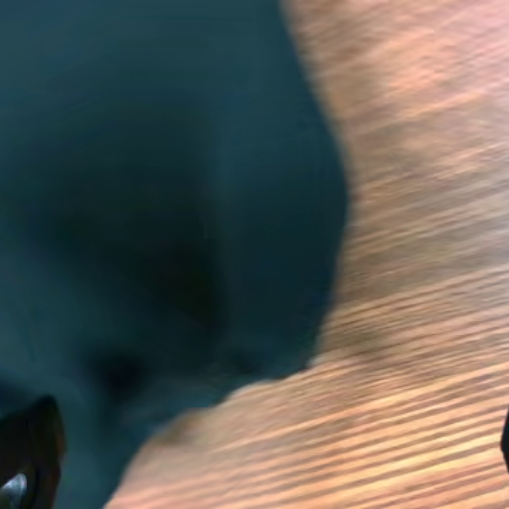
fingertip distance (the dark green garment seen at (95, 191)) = 78mm
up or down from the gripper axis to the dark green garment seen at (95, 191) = up
